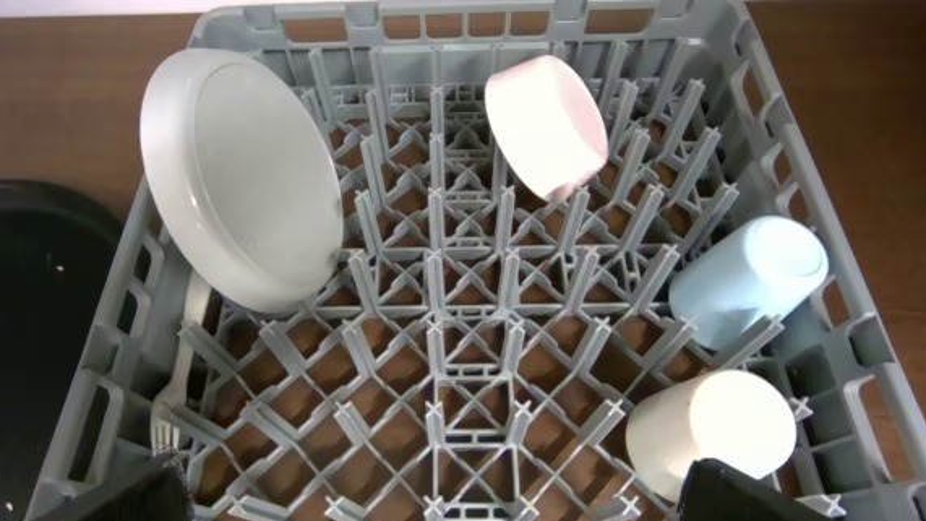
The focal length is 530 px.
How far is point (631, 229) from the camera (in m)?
0.422
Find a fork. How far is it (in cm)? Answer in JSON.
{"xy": [179, 382], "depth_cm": 38.8}
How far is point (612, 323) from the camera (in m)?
0.425
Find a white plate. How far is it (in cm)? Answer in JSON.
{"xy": [239, 176], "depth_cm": 32.7}
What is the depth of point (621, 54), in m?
0.459
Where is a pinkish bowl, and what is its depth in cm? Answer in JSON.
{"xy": [544, 125], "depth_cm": 39.6}
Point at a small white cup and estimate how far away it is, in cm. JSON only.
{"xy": [719, 430], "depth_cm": 28.2}
